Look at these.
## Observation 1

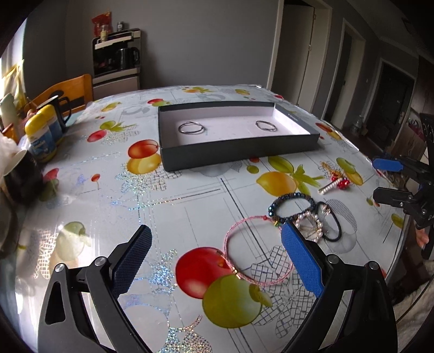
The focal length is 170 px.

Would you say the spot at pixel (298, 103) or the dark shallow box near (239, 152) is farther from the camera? The spot at pixel (298, 103)
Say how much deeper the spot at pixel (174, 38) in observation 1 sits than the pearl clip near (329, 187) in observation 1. 75.8 cm
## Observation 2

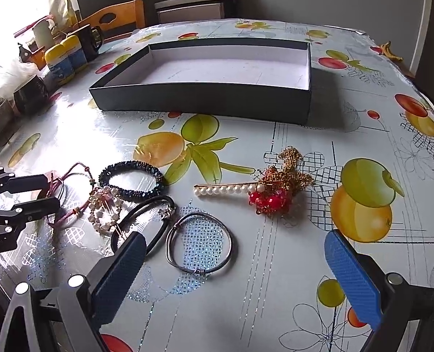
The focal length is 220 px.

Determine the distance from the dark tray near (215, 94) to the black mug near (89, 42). 57.7 cm
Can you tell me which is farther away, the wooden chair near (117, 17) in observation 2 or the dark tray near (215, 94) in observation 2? The wooden chair
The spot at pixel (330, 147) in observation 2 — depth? 18.9 cm
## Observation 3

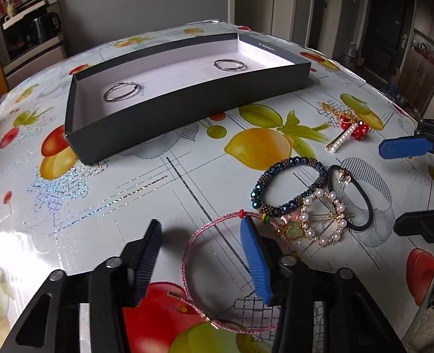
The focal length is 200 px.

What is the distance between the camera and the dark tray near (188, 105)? 17.5 cm
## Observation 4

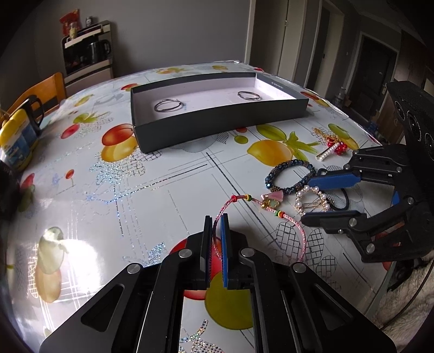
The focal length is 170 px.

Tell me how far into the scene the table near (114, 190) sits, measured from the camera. 15.2 cm
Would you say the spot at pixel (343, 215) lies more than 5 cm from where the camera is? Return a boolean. True
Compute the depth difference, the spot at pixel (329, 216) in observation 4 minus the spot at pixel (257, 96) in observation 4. -20.6 cm
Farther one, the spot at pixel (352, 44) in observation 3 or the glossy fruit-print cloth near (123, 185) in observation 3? The spot at pixel (352, 44) in observation 3
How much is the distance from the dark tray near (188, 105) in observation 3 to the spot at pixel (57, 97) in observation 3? 27.2 cm
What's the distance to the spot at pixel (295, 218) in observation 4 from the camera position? 14.2 cm
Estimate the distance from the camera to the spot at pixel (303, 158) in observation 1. 28.4 cm
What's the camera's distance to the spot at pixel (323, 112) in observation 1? 211.9 cm
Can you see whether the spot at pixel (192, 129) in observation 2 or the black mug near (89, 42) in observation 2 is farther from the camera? The black mug near (89, 42) in observation 2
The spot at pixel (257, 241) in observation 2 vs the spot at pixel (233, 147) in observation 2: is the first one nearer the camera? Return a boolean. True
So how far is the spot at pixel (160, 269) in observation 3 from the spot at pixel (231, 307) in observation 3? 4.8 cm
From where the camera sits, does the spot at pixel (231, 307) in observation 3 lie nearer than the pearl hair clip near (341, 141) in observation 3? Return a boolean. True
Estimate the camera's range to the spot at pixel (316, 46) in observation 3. 251.1 cm
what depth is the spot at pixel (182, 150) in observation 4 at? 19.7 cm
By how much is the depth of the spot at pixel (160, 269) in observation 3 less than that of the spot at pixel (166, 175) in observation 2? 8.4 cm
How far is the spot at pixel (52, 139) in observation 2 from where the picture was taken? 27.8 cm
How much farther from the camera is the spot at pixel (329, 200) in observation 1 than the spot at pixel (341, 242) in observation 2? 12.3 cm
